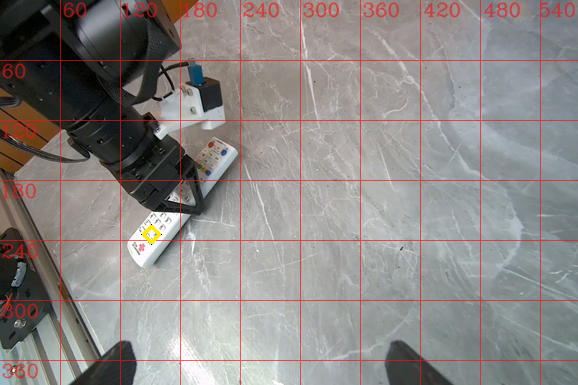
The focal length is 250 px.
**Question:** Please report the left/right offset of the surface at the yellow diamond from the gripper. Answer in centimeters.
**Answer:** 14.0 centimetres left

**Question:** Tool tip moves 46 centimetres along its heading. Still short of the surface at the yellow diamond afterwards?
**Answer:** No

